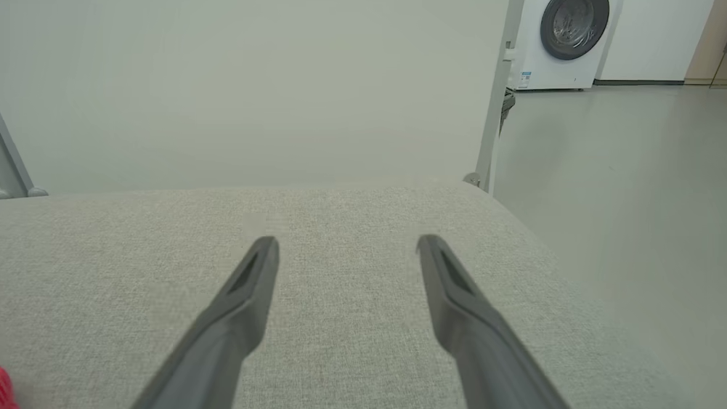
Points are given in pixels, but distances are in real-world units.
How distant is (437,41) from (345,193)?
0.379 meters

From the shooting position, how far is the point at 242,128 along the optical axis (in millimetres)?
645

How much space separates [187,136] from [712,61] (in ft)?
11.734

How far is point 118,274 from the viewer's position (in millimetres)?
250

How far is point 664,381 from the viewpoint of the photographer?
20.2cm

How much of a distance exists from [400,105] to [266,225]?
42.5 centimetres

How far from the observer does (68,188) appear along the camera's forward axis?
65.3 cm

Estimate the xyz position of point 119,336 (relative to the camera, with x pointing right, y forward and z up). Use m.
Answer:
(-0.146, 0.202, -0.080)

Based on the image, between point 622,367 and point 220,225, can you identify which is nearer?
point 622,367

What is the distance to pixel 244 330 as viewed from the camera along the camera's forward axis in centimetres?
7.5

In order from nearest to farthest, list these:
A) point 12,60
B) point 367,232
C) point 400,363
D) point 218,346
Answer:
1. point 218,346
2. point 400,363
3. point 367,232
4. point 12,60

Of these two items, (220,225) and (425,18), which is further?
(425,18)

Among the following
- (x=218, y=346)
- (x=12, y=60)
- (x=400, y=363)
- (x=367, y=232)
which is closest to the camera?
(x=218, y=346)

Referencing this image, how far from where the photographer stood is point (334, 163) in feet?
2.304

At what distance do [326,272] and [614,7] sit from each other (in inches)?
120.29

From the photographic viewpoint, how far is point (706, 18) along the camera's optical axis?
2.540 meters

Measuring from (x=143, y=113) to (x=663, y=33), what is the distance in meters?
3.303

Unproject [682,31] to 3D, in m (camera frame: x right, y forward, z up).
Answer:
(2.195, 2.579, 1.192)

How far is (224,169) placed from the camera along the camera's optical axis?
2.225ft

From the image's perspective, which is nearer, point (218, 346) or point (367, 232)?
point (218, 346)

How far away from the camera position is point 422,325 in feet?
0.744

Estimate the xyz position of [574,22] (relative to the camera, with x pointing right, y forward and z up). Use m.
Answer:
(1.346, 2.404, 1.160)

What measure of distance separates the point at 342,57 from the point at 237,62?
0.576ft
